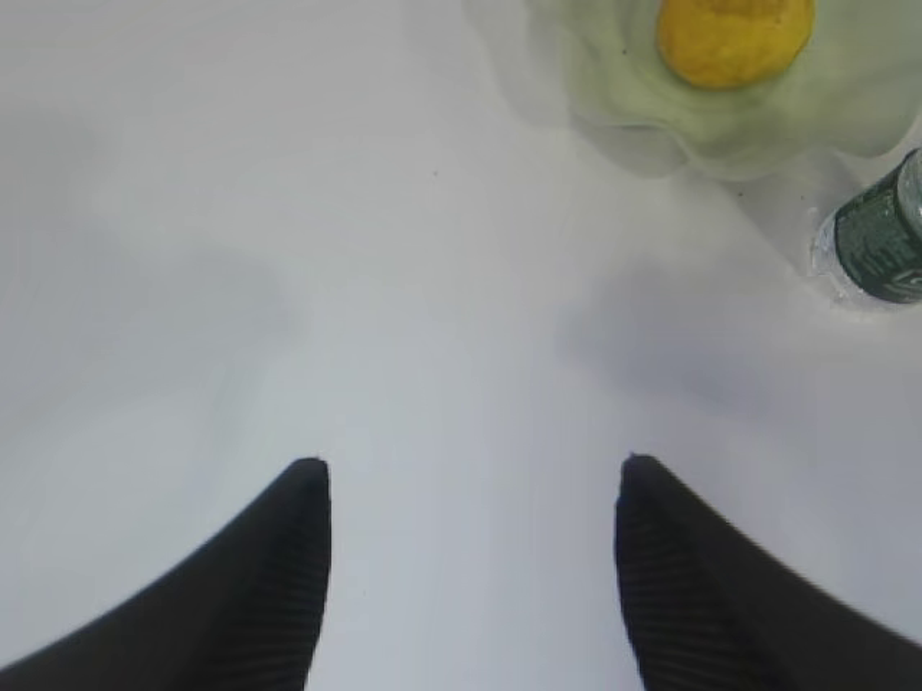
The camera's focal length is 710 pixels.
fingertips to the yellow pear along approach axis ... 27.3 centimeters
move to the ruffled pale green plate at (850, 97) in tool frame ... 19.5 centimeters to the right / 4.9 centimeters up / 28.4 centimeters forward
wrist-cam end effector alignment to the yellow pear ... 12.3 centimeters to the right / 7.5 centimeters up
